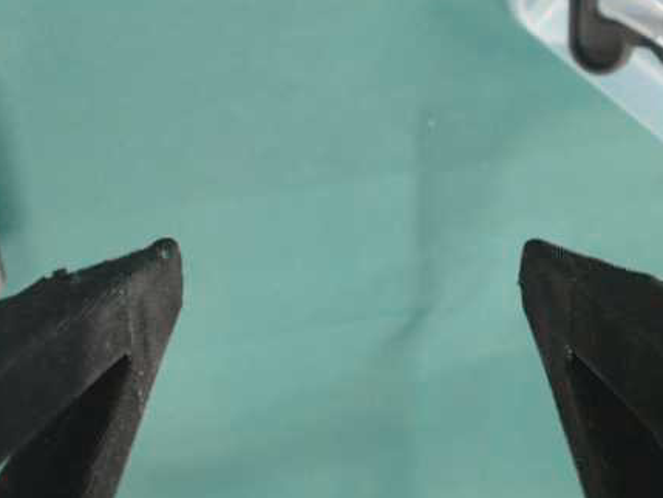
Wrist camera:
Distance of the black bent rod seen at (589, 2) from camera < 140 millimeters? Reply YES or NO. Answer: NO
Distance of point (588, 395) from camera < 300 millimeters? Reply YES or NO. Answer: YES
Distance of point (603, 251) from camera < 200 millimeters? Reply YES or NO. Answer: NO
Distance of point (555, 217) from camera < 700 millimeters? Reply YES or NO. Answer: YES
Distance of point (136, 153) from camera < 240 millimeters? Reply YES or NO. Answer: NO
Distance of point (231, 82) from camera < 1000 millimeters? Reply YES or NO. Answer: YES
